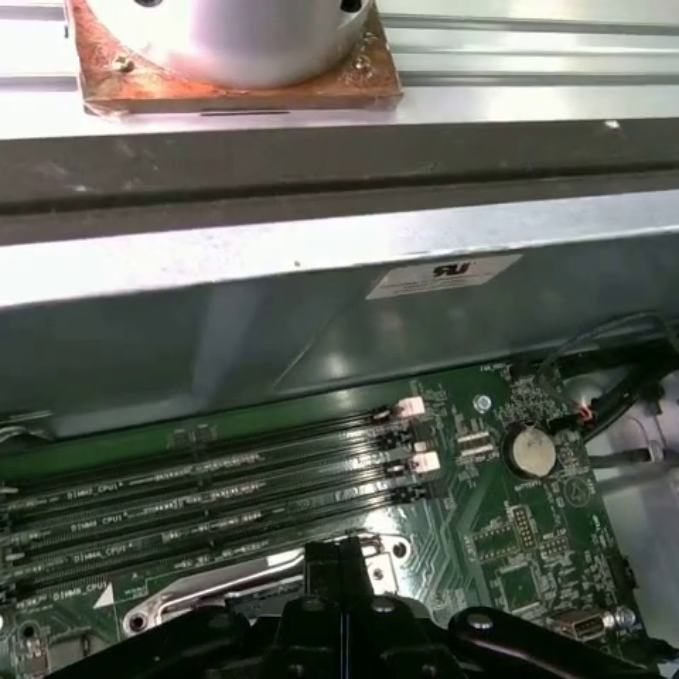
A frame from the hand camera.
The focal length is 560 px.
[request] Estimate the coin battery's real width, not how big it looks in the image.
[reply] 2.2cm.
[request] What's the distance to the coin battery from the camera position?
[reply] 22.7cm.
